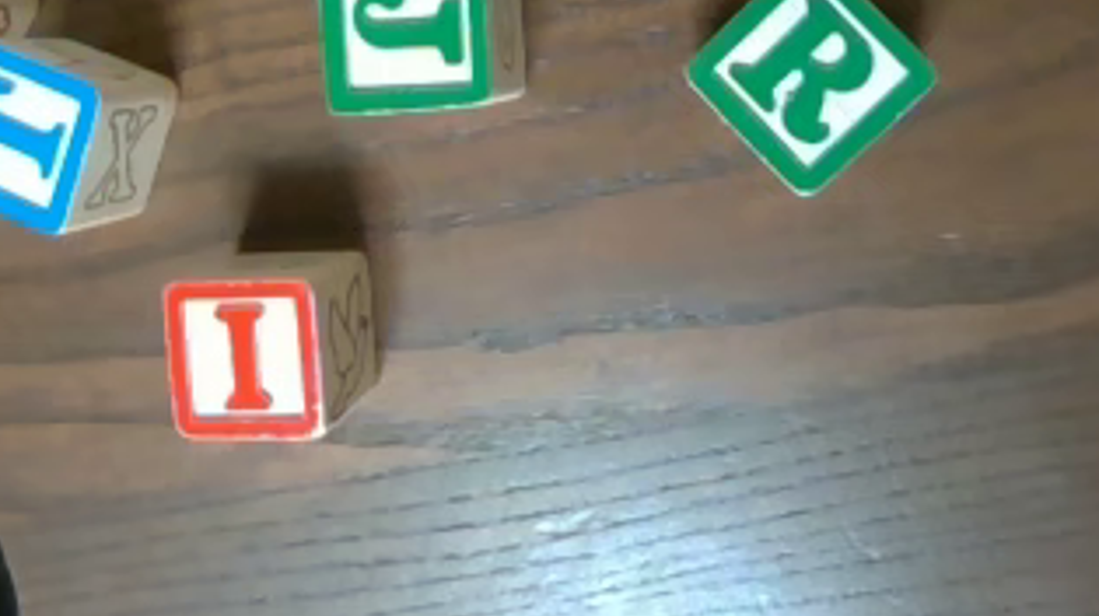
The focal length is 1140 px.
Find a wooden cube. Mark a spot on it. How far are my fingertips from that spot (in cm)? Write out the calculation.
Where the fingertips would meet: at (542, 570), depth: about 9.5 cm
Wooden cube: at (271, 320), depth: about 20.6 cm
Ahead = object depth - fingertip depth = 20.6 - 9.5 = 11.1 cm
Right of the fingertips: about -5.0 cm
Down from the fingertips: about -0.4 cm
Distance = sqrt(ahead^2 + right^2 + down^2) = sqrt(11.1^2 + (-5.0)^2 + (-0.4)^2) = 12.2 cm
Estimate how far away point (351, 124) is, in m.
0.232
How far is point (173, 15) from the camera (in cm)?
23.7
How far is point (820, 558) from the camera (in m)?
0.222
